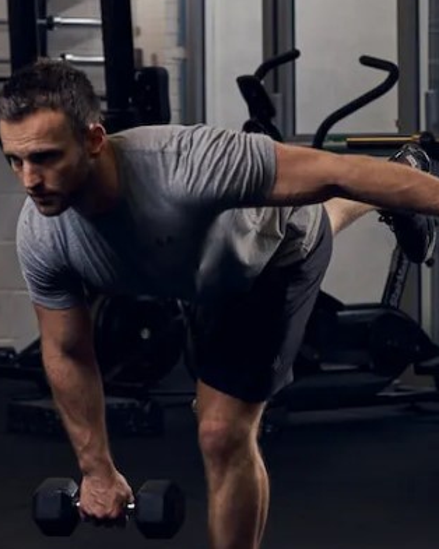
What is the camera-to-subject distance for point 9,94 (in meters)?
3.35

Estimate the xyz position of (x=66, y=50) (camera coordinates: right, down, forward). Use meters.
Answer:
(-0.70, -1.02, 9.51)

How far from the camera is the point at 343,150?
7708 millimetres

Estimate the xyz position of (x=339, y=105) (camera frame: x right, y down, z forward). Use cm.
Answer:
(50, -71, 883)

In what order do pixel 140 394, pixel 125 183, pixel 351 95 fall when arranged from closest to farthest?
pixel 125 183, pixel 140 394, pixel 351 95

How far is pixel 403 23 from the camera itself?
826 centimetres

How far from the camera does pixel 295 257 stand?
12.4 ft

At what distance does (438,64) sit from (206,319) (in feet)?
15.4

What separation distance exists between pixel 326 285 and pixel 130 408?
6.65 ft

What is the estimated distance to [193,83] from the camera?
949 centimetres

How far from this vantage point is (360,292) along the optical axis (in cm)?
882

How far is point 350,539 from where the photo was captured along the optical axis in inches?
201

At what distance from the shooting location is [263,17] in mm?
9054

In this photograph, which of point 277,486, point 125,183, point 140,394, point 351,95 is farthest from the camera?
point 351,95

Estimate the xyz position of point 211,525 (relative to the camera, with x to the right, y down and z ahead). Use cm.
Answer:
(-1, 45, 378)

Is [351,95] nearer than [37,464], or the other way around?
[37,464]

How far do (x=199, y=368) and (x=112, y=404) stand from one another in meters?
3.39

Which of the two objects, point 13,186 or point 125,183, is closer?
point 125,183

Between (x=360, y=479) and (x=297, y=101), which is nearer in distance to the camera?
(x=360, y=479)

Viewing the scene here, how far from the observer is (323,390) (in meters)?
7.18

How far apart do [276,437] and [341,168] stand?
374 centimetres

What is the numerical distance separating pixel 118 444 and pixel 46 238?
3402 mm

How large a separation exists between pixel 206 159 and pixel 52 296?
38cm
